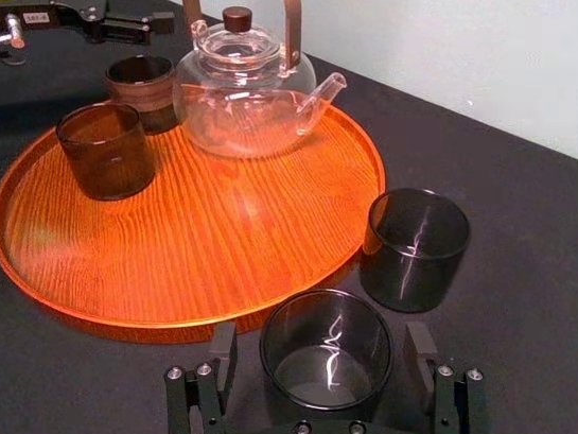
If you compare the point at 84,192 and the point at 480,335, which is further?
the point at 84,192

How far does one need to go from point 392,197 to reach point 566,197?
0.20 meters

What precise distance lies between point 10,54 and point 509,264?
0.45 metres

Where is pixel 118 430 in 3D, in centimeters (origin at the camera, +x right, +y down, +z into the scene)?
(-9.4, 11.7, 23.4)

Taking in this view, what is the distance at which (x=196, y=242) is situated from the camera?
1.088 feet

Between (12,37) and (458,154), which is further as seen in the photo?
(458,154)

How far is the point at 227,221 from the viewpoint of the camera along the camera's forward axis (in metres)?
0.35

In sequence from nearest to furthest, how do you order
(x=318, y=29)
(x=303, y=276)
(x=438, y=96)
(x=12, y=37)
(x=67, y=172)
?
(x=303, y=276), (x=12, y=37), (x=67, y=172), (x=438, y=96), (x=318, y=29)

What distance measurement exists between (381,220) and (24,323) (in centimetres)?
25.3

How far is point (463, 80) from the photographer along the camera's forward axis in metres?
0.48

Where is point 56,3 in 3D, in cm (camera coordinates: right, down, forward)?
(-19.7, -18.1, 35.7)

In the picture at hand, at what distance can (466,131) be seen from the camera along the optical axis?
18.19 inches

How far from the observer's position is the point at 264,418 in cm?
23.5

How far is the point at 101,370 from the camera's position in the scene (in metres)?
0.26

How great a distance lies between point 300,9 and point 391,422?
11.99 inches

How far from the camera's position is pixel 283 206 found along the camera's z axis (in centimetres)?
36.2

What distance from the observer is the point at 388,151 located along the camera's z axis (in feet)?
1.42

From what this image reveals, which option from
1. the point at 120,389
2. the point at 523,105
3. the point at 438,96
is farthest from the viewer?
the point at 438,96

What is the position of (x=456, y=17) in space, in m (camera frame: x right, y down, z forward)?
(0.187, -0.223, 0.453)

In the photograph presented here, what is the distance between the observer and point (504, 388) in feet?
0.81

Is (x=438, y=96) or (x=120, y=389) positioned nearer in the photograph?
(x=120, y=389)

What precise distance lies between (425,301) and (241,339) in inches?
4.92

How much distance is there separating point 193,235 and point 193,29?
208mm
